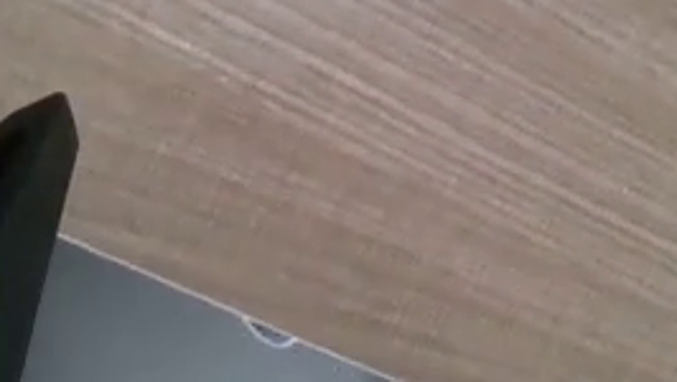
Pixel column 276, row 146 appears at a camera distance of 249 mm.
The camera depth at pixel column 469, row 184 is 262 mm.
The z-distance from the camera to pixel column 314, row 205 is 253 mm.
